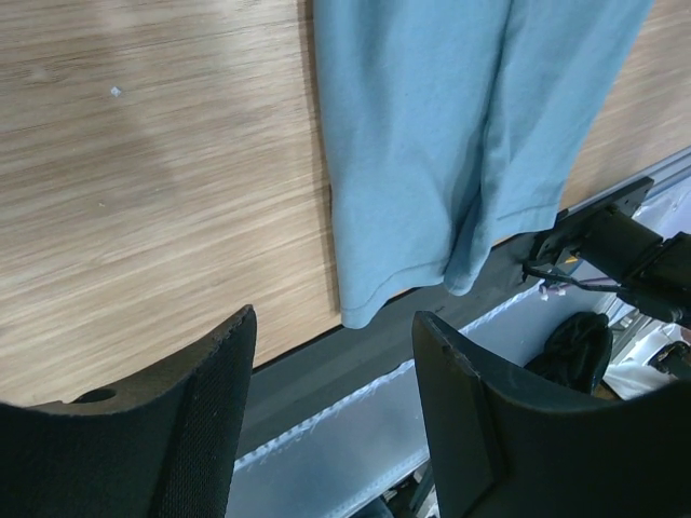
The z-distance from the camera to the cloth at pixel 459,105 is 23.4cm.
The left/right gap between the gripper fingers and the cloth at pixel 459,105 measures 6.7cm right.
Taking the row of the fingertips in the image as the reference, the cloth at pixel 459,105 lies above it.
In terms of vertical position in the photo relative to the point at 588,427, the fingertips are further up.
